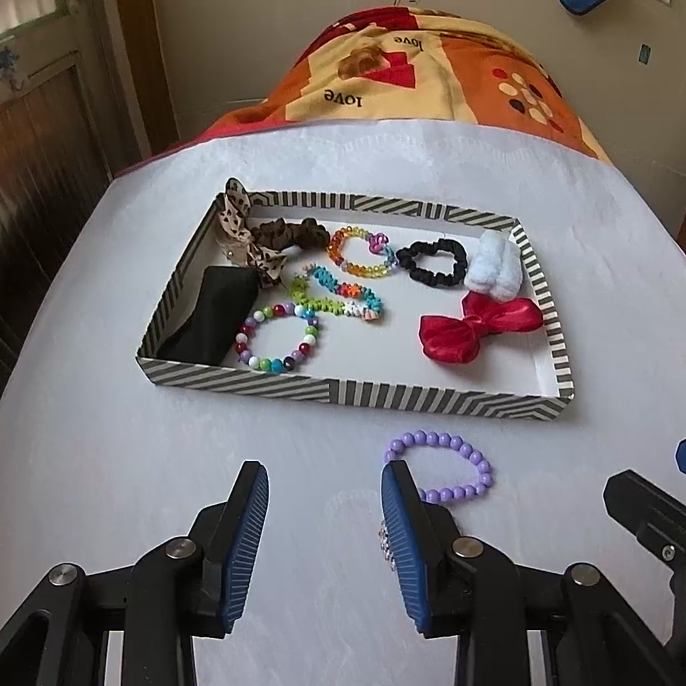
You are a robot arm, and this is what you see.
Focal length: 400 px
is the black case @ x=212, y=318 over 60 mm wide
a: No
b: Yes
a
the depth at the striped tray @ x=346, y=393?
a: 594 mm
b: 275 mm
b
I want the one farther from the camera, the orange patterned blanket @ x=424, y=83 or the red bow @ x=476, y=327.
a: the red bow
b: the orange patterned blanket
b
